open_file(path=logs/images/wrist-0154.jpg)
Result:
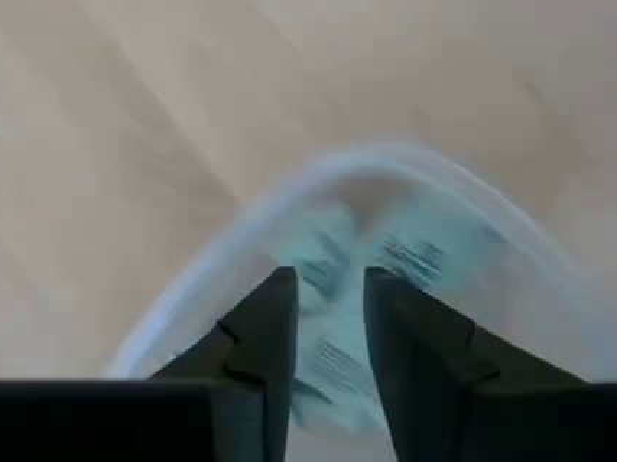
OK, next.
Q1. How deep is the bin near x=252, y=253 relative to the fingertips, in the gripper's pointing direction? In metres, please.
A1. 0.055

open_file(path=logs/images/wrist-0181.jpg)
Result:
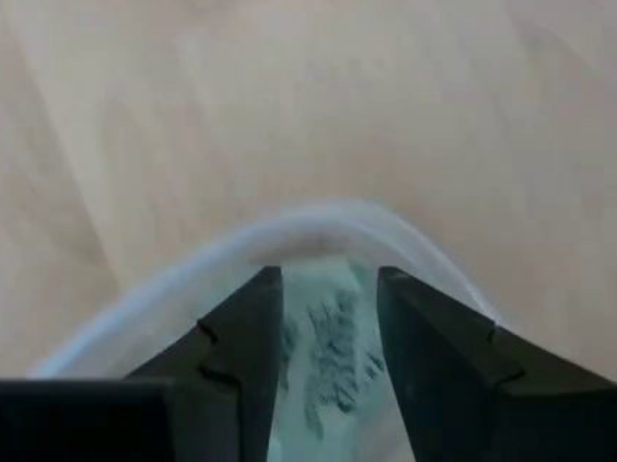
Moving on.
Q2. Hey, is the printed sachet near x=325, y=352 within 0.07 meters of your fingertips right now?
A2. yes

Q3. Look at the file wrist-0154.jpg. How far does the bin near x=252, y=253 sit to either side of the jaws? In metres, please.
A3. 0.022 left

